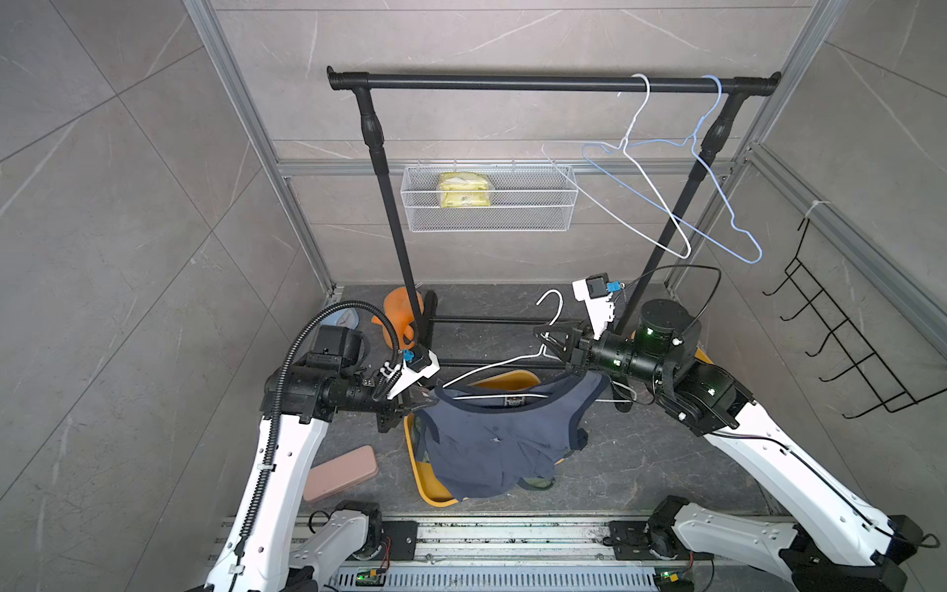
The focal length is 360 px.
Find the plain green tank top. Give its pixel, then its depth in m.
(538, 482), 0.765 m
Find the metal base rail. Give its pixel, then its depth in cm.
(451, 556), 74.6 cm
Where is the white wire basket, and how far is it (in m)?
(455, 198), 0.879 m
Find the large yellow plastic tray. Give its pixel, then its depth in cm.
(433, 490), 81.5 cm
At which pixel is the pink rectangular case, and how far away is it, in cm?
(324, 478), 84.4 cm
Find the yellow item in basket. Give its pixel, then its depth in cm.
(458, 190), 88.7 cm
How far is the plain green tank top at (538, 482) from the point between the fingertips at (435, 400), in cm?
31.4
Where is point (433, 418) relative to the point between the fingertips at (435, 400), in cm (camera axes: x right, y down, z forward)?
-0.7, 3.8, 2.2
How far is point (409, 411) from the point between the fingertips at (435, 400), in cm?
9.3
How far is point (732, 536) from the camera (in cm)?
55.4
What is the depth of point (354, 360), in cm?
54.2
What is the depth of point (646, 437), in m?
0.899
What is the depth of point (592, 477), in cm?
83.8
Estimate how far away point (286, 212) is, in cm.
102.1
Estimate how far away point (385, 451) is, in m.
0.877
